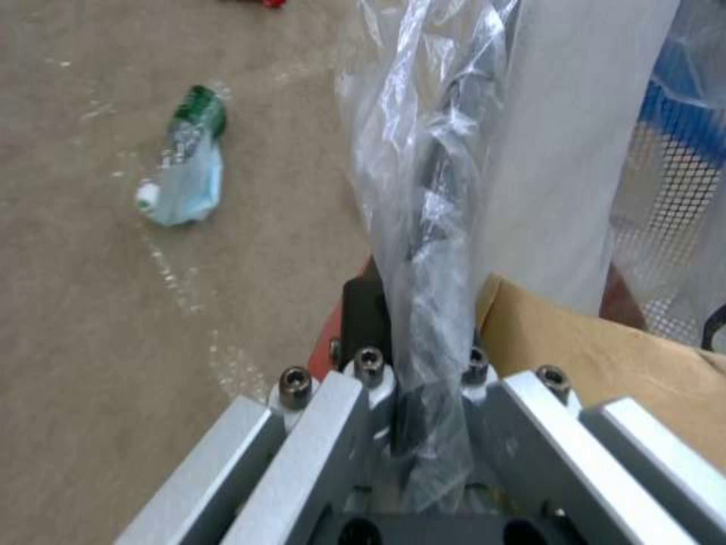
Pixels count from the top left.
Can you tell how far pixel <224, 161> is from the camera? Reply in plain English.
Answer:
As far as I can tell, pixel <224, 161> is 21.5 inches from the camera.
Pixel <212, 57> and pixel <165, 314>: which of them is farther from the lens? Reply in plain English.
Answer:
Comparing pixel <212, 57> with pixel <165, 314>, the object at greater depth is pixel <212, 57>.
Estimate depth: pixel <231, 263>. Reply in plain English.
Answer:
Pixel <231, 263> appears at a camera distance of 19.1 inches.
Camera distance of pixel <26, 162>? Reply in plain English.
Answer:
The depth of pixel <26, 162> is 17.5 inches.
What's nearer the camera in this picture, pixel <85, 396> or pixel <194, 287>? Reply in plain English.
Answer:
For pixel <85, 396> versus pixel <194, 287>, closer to the camera is pixel <85, 396>.
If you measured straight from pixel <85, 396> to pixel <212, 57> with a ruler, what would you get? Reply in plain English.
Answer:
The estimated distance from pixel <212, 57> to pixel <85, 396> is 17.2 inches.
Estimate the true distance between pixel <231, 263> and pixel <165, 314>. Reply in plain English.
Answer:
Pixel <231, 263> and pixel <165, 314> sit about 3.6 inches from each other.
